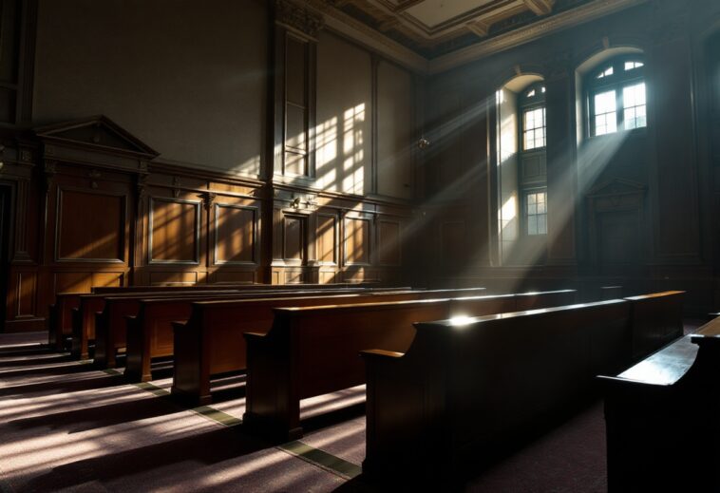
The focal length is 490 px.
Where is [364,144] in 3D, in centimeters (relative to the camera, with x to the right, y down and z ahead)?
(11, -260, 1239)

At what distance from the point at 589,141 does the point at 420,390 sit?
11.3 metres

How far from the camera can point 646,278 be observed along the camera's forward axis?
9.97 meters

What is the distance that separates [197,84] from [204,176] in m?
1.76

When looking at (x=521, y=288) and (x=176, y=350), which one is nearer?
(x=176, y=350)

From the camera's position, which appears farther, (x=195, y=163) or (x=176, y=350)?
(x=195, y=163)

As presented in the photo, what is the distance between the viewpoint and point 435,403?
2.15 metres

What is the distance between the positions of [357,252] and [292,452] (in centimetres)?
965

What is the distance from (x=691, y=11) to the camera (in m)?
9.83

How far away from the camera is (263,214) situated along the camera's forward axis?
1026 centimetres

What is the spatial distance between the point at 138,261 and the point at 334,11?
7361 mm

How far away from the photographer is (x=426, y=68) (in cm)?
1418

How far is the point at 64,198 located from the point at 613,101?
1165cm

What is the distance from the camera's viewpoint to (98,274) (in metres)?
7.94

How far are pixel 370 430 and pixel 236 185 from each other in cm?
821

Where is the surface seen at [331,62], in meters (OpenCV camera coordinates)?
(-0.67, -4.43, 11.66)

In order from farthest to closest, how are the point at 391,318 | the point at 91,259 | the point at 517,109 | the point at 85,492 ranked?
the point at 517,109 > the point at 91,259 > the point at 391,318 > the point at 85,492

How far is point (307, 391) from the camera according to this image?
293cm

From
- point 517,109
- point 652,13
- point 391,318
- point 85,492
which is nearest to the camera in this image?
point 85,492

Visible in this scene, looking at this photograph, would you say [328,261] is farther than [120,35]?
Yes

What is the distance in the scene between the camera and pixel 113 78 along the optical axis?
27.1 feet

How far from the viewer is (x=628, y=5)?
10.6 meters

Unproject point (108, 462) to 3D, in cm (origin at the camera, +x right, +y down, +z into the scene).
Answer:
(-126, 108, 244)
